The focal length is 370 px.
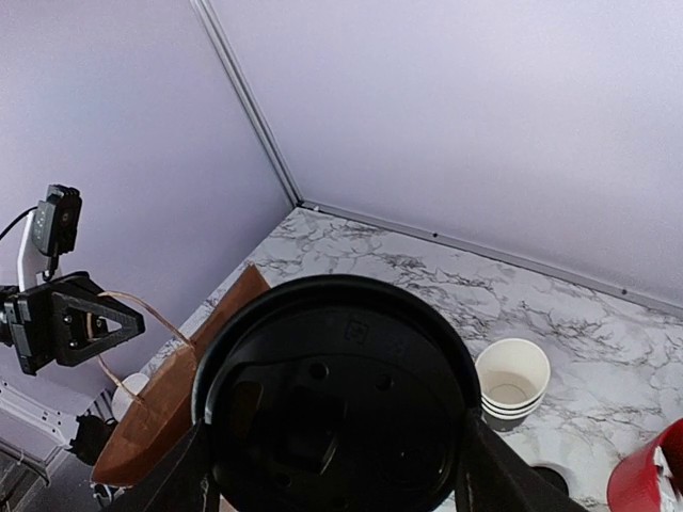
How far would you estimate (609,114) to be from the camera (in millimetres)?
365

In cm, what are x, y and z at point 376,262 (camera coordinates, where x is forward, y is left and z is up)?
(76.2, -9.0, -2.1)

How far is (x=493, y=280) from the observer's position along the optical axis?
63.0 cm

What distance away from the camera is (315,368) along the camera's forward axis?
0.094 meters

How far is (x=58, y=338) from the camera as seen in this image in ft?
0.763

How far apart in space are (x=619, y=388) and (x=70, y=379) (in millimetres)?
1080

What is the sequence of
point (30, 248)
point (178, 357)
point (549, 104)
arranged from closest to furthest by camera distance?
point (30, 248) → point (178, 357) → point (549, 104)

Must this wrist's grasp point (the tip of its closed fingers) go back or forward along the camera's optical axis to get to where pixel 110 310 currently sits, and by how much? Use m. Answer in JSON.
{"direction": "forward", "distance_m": 0.148}

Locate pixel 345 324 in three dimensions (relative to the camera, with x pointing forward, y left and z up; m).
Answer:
(0.097, -0.003, -0.019)

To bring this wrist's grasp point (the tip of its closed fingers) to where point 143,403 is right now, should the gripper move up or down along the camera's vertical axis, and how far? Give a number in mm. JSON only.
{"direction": "down", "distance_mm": 87}

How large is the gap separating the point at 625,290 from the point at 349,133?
623mm

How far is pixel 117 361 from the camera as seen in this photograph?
74.4 centimetres

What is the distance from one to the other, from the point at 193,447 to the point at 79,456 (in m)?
0.660

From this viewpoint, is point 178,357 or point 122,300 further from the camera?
point 122,300

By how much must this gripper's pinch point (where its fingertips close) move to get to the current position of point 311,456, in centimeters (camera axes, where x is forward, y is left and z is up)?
(-0.5, 0.7, -0.3)

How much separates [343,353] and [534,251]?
0.650 metres

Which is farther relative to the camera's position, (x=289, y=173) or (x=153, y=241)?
(x=289, y=173)

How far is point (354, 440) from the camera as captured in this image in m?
0.090

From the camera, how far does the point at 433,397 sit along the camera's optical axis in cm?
9.2

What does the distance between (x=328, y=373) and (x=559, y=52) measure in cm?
48.6

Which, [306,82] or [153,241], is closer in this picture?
[306,82]

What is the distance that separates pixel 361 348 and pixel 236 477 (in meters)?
0.051

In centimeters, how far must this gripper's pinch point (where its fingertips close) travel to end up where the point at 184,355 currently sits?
25.4

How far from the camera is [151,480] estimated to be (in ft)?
0.199

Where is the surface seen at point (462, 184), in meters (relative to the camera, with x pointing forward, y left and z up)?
(0.637, -0.237, 0.126)

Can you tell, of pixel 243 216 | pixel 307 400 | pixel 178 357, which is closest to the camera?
pixel 307 400

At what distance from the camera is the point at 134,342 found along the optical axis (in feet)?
2.533
